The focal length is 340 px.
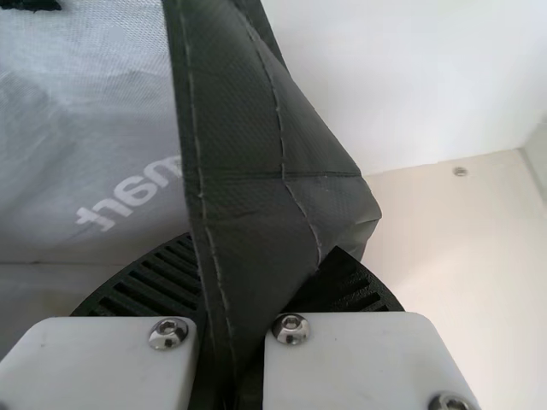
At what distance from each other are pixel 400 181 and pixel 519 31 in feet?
0.743

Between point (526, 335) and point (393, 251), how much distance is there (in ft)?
0.544

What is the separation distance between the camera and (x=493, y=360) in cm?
36.8

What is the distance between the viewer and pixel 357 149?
44.1 cm

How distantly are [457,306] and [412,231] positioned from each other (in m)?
0.106

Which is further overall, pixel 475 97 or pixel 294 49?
pixel 475 97

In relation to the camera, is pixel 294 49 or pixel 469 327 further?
pixel 469 327

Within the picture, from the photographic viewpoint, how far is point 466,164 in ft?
1.548

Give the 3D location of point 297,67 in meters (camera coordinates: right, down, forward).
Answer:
(0.022, -0.129, 0.315)

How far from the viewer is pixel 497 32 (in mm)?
296

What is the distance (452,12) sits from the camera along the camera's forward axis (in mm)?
276

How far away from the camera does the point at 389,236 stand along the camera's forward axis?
1.490 feet

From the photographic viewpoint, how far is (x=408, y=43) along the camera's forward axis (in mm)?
300

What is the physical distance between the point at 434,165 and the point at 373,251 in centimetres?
15.8

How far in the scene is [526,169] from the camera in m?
0.449

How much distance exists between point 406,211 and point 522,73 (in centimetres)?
20.2

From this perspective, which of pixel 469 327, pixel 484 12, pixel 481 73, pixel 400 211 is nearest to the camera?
pixel 484 12

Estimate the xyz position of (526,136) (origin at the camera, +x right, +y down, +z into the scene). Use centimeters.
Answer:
(33.2, -9.0, 43.6)

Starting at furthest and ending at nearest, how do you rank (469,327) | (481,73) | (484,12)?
1. (469,327)
2. (481,73)
3. (484,12)

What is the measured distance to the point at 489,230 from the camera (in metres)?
0.428

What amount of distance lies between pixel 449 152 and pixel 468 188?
0.056 metres

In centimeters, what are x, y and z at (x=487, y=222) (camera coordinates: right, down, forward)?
(27.7, 2.3, 43.2)

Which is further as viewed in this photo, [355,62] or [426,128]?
[426,128]
